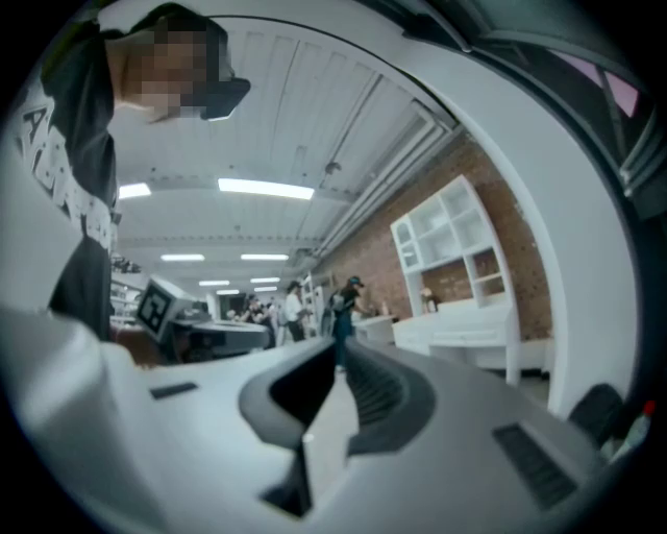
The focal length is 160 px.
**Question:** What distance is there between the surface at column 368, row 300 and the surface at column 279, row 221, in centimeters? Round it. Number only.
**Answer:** 251

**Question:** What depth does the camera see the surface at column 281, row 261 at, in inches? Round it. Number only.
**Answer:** 191

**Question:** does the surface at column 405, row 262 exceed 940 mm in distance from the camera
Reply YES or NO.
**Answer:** YES

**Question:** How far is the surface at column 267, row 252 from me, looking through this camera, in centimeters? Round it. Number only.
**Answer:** 438

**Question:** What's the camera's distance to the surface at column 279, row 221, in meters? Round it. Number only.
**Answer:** 3.26

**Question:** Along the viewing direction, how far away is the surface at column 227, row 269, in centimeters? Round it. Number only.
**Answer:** 427

